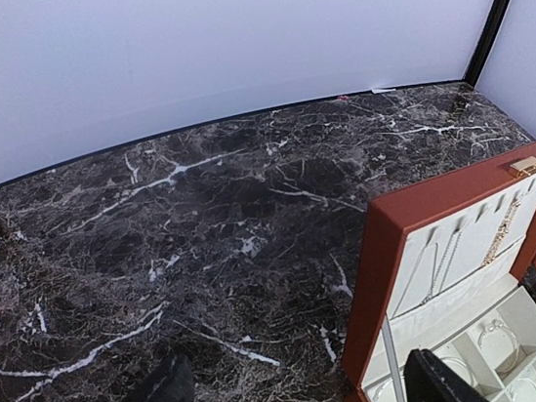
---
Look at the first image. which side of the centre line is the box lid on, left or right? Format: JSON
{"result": "right"}
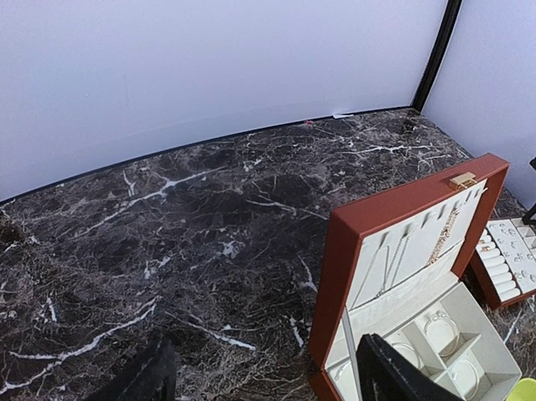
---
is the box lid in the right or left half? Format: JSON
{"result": "right"}
